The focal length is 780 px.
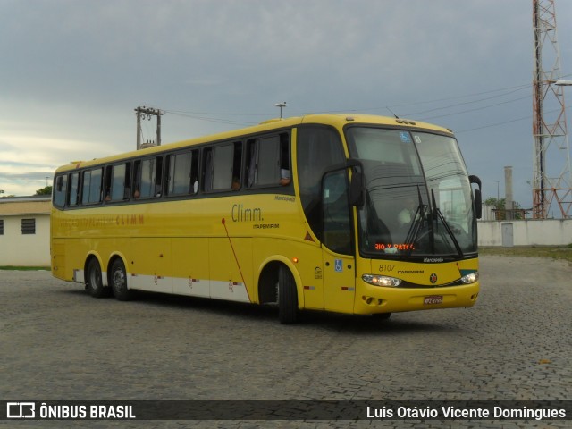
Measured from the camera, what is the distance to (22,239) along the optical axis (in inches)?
1857

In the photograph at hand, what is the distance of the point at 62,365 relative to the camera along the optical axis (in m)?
9.38

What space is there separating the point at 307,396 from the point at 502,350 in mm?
3841

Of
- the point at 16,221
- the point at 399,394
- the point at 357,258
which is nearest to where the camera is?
the point at 399,394

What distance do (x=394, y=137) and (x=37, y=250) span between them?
3818cm

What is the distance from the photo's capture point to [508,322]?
1374cm

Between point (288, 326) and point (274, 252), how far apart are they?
133cm

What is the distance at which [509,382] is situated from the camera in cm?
804

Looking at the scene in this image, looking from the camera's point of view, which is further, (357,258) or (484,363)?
(357,258)

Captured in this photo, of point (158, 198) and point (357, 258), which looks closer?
point (357, 258)

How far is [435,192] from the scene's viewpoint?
12438mm

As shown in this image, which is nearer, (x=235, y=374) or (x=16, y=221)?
(x=235, y=374)

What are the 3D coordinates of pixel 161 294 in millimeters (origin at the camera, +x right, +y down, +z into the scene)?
(-3490, 2239, 21766)

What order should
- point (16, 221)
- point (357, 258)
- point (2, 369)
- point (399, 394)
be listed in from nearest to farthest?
point (399, 394)
point (2, 369)
point (357, 258)
point (16, 221)

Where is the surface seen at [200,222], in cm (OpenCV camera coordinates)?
(-177, 18, 1616)

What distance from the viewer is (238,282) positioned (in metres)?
14.9

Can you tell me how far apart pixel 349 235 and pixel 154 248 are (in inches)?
281

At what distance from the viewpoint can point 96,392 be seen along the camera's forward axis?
7.78 metres

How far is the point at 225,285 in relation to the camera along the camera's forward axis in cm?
1535

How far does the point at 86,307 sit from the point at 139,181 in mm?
3284

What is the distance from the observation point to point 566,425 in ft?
20.5

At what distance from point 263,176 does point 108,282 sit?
7681 millimetres

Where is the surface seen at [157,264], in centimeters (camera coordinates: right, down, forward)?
(-296, 116, 1794)
